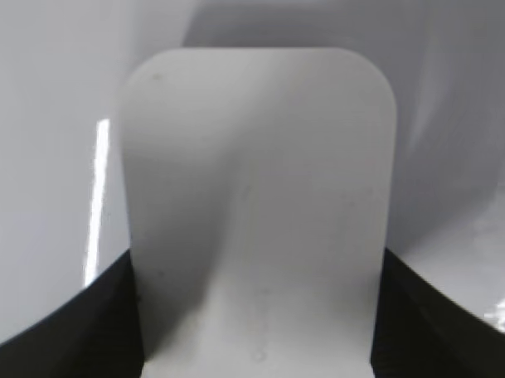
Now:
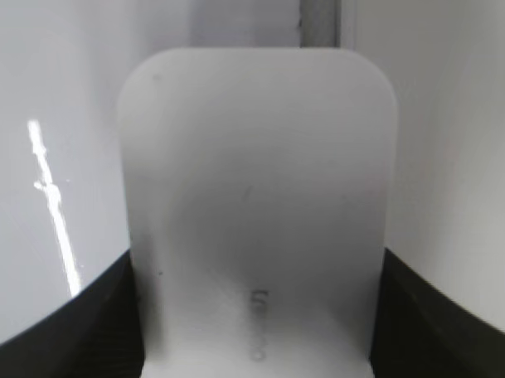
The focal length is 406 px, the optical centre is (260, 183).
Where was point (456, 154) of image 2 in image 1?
out of view
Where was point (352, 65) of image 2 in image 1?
moved
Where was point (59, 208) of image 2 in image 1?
out of view
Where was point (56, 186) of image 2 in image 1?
out of view
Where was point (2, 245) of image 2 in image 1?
out of view
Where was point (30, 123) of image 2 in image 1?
out of view
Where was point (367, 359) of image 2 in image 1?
moved
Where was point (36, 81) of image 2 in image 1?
out of view
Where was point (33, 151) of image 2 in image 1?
out of view
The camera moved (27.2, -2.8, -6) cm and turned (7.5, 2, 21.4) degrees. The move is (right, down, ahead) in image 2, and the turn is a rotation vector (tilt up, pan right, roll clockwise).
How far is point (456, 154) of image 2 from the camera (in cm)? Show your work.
Same point in image 1: out of view, so can't triangulate
Estimated depth ≈ 16.1 cm
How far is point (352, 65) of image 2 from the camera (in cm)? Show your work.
Same point in image 1: it moved, so can't triangulate
Estimated depth ≈ 8.6 cm
